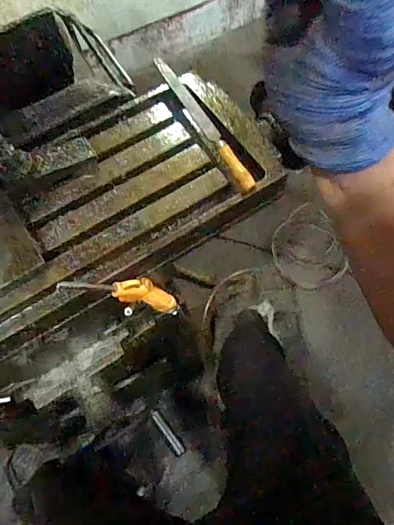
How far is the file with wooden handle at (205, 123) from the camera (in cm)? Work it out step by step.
Edges: (154, 60), (251, 191)
Actual size ~ 23.5 cm
Apparent size = sqrt((251 - 154)**2 + (191 - 60)**2) = 163 px
Focal length ~ 400 px
Distance from the camera = focal length * actual size / apparent size = 400 * 23.5 / 163 = 57.7 cm
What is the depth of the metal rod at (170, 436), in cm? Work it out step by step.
Edges: (152, 410), (182, 454)
Actual size ~ 8.4 cm
Apparent size = sqrt((182 - 152)**2 + (454 - 410)**2) = 53 px
Distance from the camera = focal length * actual size / apparent size = 400 * 8.4 / 53 = 63.4 cm
